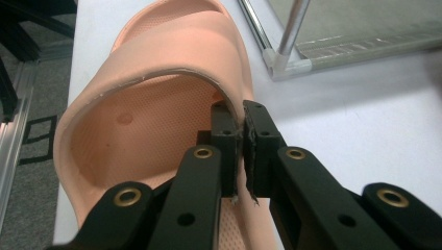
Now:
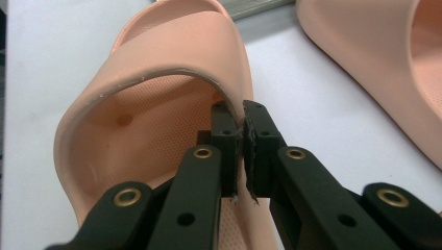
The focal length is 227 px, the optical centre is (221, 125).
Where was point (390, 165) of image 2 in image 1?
out of view
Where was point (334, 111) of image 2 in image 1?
out of view
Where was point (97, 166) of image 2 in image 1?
moved
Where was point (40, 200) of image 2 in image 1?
out of view
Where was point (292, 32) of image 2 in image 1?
[430, 96]
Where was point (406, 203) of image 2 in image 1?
on the gripper
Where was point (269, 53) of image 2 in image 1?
[399, 124]
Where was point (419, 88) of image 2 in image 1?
out of view
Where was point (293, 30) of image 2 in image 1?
[431, 93]
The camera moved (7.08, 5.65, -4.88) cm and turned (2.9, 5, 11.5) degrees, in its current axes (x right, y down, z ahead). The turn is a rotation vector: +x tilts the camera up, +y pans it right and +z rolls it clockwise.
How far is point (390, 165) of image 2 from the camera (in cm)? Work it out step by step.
Same point in image 1: out of view, so can't triangulate
Depth ≈ 16.9 cm
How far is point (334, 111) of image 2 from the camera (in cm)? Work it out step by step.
Same point in image 1: out of view, so can't triangulate
Depth ≈ 19.4 cm
